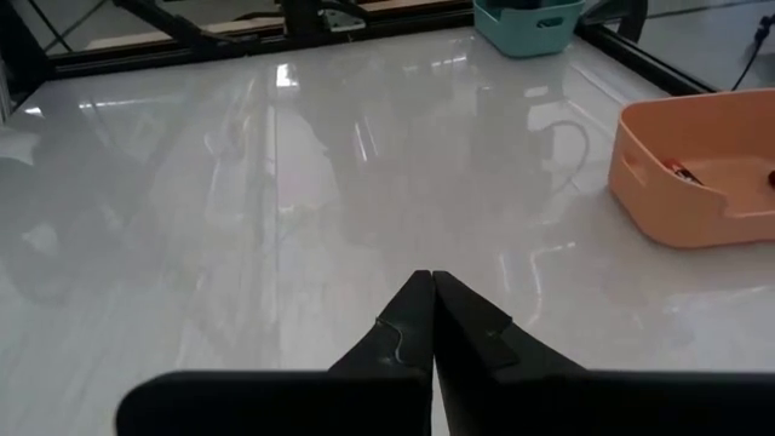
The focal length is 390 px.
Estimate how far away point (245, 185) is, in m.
0.34
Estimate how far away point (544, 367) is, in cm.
5.7
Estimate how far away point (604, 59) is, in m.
0.47
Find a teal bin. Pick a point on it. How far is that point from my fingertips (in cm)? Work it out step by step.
Where the fingertips would meet: at (429, 286), depth ~ 10.9 cm
Teal bin: at (528, 32), depth ~ 46.2 cm
Forward = object depth - fingertip depth = 46.2 - 10.9 = 35.3 cm
Right of the fingertips ~ 15.2 cm
Down from the fingertips ~ -24.0 cm
Straight-line distance = sqrt(forward**2 + right**2 + down**2) = sqrt(35.3**2 + 15.2**2 + (-24.0)**2) = 45.3 cm
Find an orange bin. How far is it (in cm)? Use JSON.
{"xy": [693, 162], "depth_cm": 31.4}
